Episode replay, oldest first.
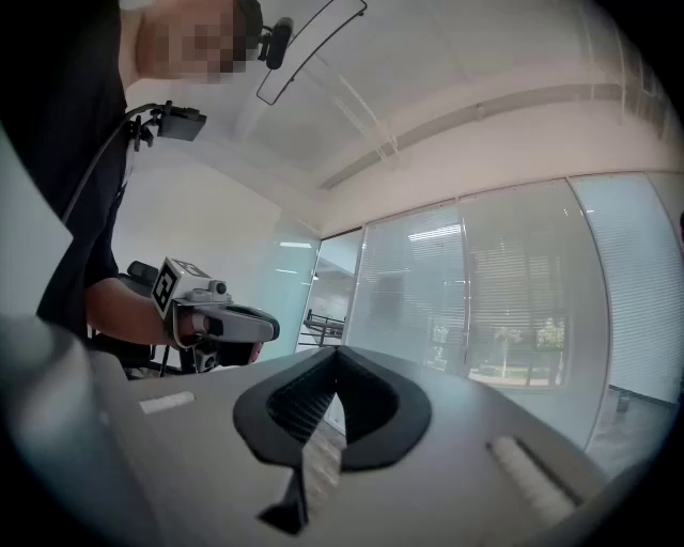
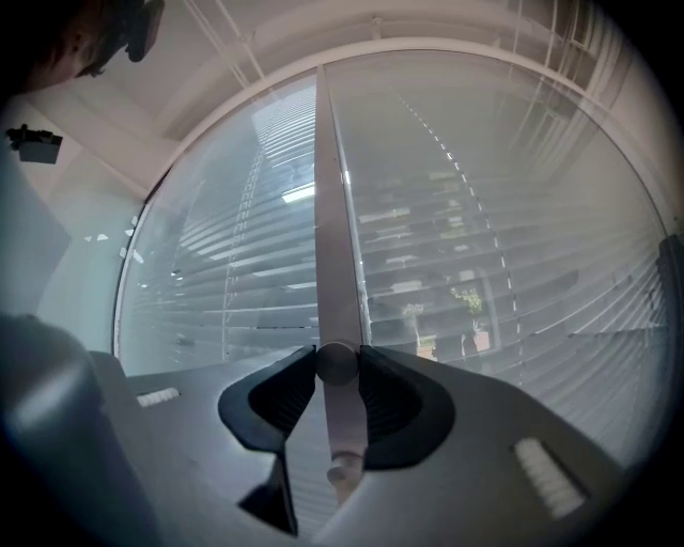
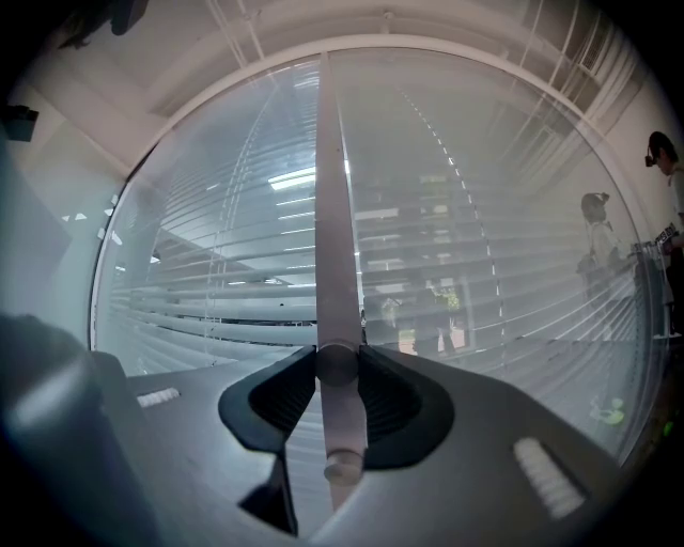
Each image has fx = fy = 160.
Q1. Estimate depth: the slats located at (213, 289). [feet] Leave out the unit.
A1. 0.6

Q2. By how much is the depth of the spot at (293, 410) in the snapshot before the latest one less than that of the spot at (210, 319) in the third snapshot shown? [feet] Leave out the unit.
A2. 0.3

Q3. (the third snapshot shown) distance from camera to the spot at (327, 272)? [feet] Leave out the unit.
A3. 0.4

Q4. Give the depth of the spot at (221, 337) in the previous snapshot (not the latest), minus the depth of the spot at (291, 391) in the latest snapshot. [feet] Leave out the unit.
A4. 0.4

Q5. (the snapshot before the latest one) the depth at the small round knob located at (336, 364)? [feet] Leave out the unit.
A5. 0.3

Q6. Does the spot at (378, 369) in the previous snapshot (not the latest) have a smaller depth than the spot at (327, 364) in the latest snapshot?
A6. yes

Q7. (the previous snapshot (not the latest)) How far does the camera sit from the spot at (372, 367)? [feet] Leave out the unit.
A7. 0.3

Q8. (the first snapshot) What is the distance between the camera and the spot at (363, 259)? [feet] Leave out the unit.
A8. 5.7

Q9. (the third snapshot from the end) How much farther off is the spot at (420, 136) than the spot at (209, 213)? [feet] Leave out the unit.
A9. 0.7

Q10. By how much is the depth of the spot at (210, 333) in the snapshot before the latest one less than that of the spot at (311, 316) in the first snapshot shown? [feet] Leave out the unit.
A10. 6.4

